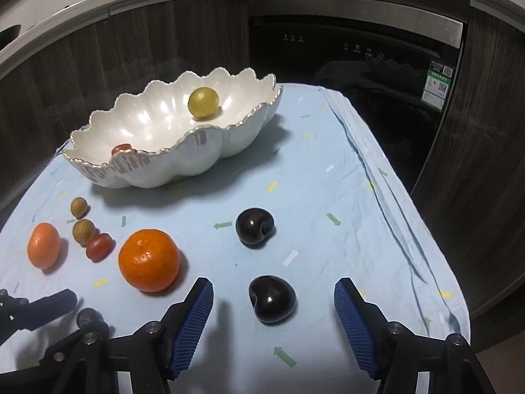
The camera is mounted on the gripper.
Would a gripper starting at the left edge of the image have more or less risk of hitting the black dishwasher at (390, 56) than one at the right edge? less
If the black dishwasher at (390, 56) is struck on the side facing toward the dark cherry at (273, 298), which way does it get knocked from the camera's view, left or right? right
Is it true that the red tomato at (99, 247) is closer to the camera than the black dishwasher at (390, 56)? yes
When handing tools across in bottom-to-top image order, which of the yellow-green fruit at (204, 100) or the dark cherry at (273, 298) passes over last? the yellow-green fruit
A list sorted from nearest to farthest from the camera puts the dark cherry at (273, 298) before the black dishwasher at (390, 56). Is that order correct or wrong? correct
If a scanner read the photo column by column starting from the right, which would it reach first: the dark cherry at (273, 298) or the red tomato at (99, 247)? the dark cherry
